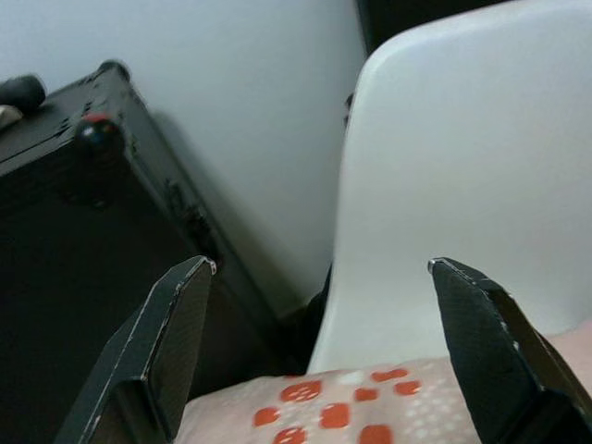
closest to cam between the surface at (67, 167) and the surface at (360, 103)?
The surface at (67, 167).
Give the depth of the surface at (92, 128) relative to the camera.
Approximately 32.7cm.
For this image, determine the depth of the surface at (65, 178).
Approximately 32.1cm.
Kindly provide the distance between the surface at (92, 128) and the surface at (67, 167).
Approximately 4.0cm.
From where this photo was taken, how far away is the surface at (306, 104)?
Approximately 78.5cm.
In the actual world, the surface at (65, 178) is how far from the surface at (360, 103)?
Approximately 33.3cm.
Give me the range from the camera to the surface at (45, 137).
Approximately 36.3cm.
Camera-to-surface at (302, 423) range?
Approximately 35.6cm.
